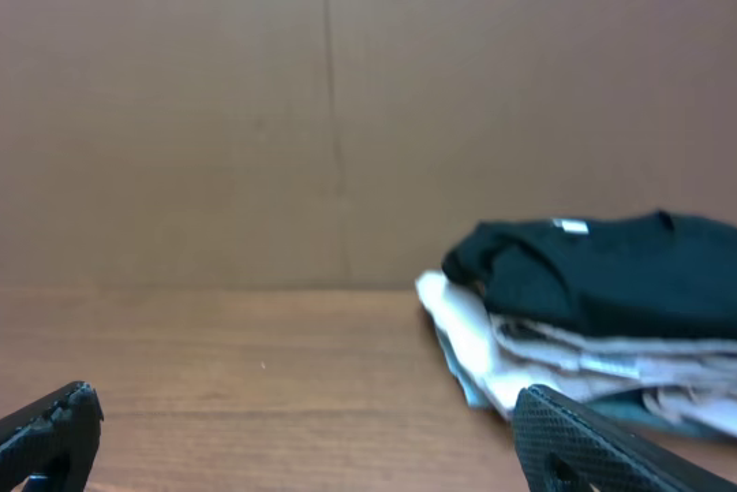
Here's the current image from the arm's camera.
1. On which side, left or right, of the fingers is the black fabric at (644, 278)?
Right
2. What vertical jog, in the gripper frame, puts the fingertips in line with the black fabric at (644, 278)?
Down: 0.088 m
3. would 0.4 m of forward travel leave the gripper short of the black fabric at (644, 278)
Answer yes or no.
No
